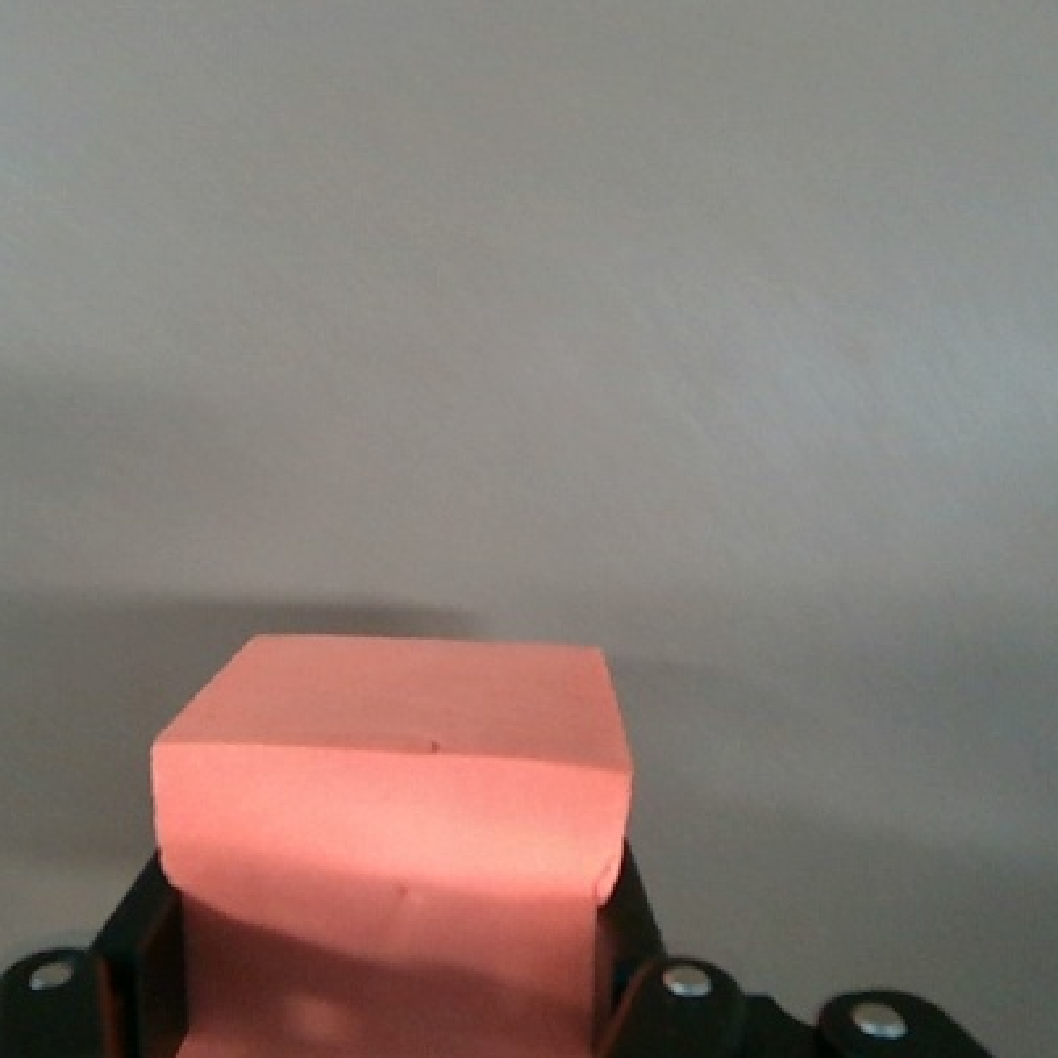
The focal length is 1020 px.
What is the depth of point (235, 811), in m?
0.130
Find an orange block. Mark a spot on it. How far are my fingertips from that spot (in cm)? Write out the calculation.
Where the fingertips would meet: pixel (396, 915), depth ≈ 16.4 cm
Orange block: pixel (390, 814), depth ≈ 12.9 cm
Forward = object depth - fingertip depth = 12.9 - 16.4 = -3.5 cm
Right of the fingertips ≈ 0.1 cm
Down from the fingertips ≈ -2.6 cm
Straight-line distance = sqrt(forward^2 + right^2 + down^2) = sqrt((-3.5)^2 + 0.1^2 + (-2.6)^2) = 4.4 cm
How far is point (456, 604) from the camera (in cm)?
22.8
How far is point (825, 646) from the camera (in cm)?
23.5
